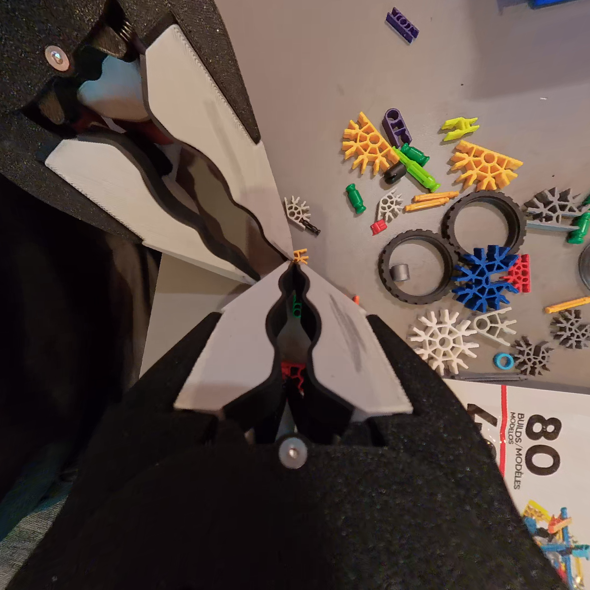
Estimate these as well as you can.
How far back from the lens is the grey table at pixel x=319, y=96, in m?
0.160
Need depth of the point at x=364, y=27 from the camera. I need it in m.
0.159
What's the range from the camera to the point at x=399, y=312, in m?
0.152
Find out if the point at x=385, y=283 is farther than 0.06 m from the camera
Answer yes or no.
yes
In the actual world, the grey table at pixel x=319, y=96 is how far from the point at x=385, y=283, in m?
0.128
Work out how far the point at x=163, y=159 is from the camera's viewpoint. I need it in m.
0.155
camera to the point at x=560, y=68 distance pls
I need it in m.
0.151
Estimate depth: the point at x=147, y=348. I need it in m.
0.160
